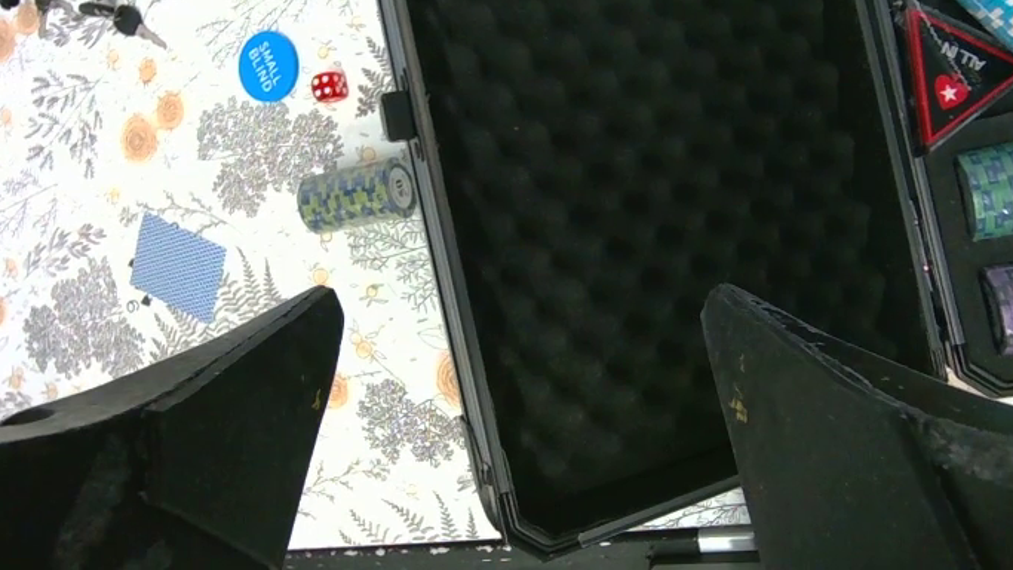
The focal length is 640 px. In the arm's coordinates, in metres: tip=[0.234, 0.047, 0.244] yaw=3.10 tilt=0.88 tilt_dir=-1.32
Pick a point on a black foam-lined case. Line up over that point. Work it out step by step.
Black foam-lined case: at (651, 118)
Spot straight below the gripper: (625, 251)
Gap right in the picture ≈ 0.009 m
Gap up in the picture ≈ 0.056 m
Picture right, in the arm's axes = (cos(yaw), sin(yaw)) = (cos(3.10), sin(3.10)) = (-0.999, 0.042)
Picture up, in the arm's axes = (-sin(yaw), cos(yaw)) = (-0.042, -0.999)
Move = gap right · picture right + gap up · picture up = 0.009 · (-0.999, 0.042) + 0.056 · (-0.042, -0.999) = (-0.011, -0.056) m
Target = tip + move = (0.234, 0.047) + (-0.011, -0.056) = (0.223, -0.009) m
Length of the move = √((-0.011)² + (-0.056)²) = 0.057 m
Already lined up (within 0.02 m)? 0.057 ≥ 0.02, so no
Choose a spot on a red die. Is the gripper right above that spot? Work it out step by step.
Red die: at (328, 83)
Spot straight below the gripper: (625, 251)
Gap right in the picture ≈ -0.217 m
Gap up in the picture ≈ 0.098 m
Picture right, in the arm's axes = (cos(yaw), sin(yaw)) = (cos(3.10), sin(3.10)) = (-0.999, 0.042)
Picture up, in the arm's axes = (-sin(yaw), cos(yaw)) = (-0.042, -0.999)
Move = gap right · picture right + gap up · picture up = -0.217 · (-0.999, 0.042) + 0.098 · (-0.042, -0.999) = (0.213, -0.107) m
Target = tip + move = (0.234, 0.047) + (0.213, -0.107) = (0.447, -0.060) m
Length of the move = √(0.213² + (-0.107)²) = 0.238 m
Lined up (within 0.02 m)? 0.238 ≥ 0.02, so no
